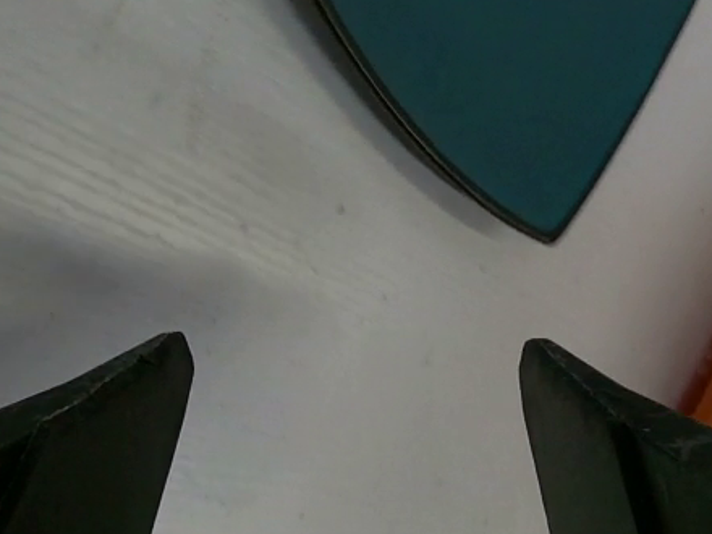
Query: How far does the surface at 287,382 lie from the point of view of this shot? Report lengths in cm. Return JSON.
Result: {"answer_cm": 20.2}
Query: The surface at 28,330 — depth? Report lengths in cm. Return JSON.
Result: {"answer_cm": 15.7}
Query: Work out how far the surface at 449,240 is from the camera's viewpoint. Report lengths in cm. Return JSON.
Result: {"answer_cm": 23.6}
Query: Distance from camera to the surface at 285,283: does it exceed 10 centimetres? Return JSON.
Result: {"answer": true}
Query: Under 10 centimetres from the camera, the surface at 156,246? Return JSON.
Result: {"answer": false}
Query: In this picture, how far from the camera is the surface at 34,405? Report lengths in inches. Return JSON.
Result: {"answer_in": 3.9}
